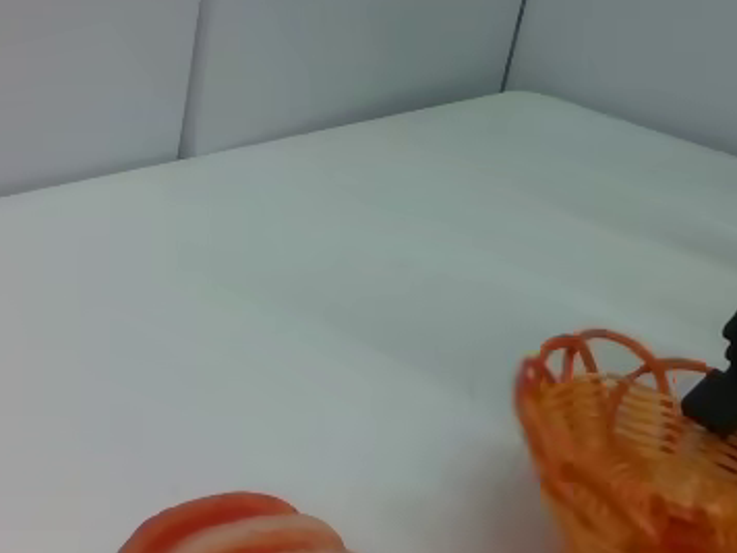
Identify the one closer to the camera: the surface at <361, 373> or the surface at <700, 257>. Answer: the surface at <361, 373>
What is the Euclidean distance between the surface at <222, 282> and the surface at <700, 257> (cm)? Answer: 27.2 cm
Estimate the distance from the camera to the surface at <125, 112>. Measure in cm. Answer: 58.4 cm
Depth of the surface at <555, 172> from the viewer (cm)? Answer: 74.6 cm
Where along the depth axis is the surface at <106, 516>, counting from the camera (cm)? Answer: 34.8 cm
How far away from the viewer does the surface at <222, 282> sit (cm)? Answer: 50.5 cm
